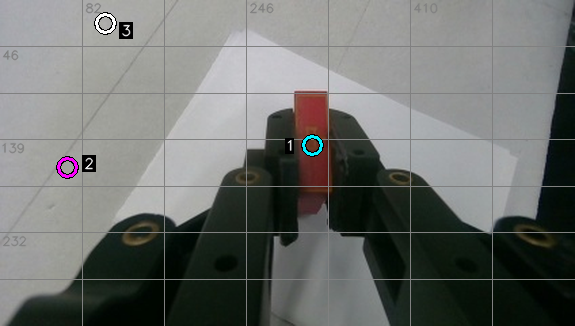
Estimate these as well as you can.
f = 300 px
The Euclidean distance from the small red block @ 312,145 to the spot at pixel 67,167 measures 10.7 centimetres.
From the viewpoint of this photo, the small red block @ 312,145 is 10.1 centimetres away.
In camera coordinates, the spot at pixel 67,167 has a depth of 12.6 centimetres.
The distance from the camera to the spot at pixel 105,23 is 14.8 centimetres.
